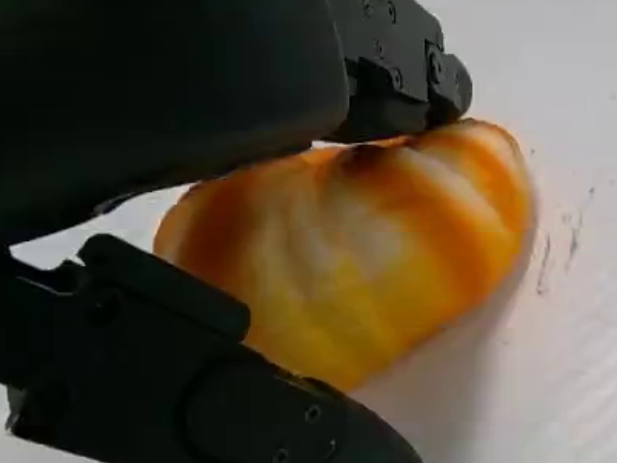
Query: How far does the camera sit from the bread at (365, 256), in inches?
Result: Around 5.0 inches.
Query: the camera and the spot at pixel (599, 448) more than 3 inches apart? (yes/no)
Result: yes
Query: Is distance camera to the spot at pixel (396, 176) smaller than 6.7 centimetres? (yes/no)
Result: no
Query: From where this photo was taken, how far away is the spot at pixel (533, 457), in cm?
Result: 11.9 centimetres or so.
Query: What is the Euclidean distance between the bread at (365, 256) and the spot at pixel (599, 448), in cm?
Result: It's about 6.1 centimetres.
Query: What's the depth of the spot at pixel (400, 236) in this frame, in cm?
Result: Somewhere near 12.9 centimetres.
